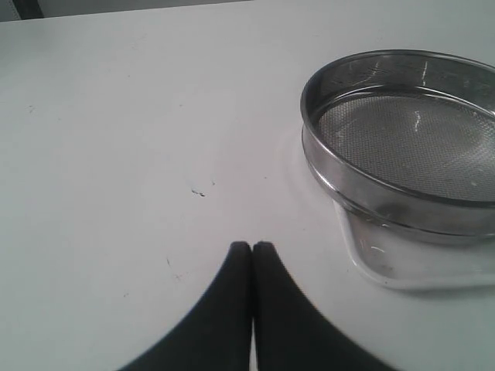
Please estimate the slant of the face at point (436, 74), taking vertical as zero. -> 7 degrees
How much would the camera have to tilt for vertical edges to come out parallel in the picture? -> 44 degrees
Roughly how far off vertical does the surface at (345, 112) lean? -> 78 degrees
